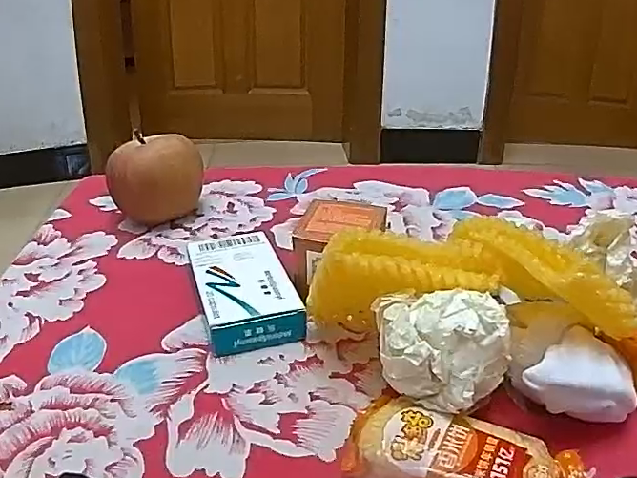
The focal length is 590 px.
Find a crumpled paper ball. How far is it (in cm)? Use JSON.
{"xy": [444, 348], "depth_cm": 22.1}
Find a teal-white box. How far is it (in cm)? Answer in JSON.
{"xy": [249, 296], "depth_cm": 29.9}
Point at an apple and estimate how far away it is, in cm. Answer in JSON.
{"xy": [154, 176], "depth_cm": 37.0}
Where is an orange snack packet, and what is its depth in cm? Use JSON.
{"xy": [463, 477], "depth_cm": 20.5}
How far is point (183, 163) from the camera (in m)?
0.381
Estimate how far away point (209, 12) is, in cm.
184.4
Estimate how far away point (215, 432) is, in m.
0.246
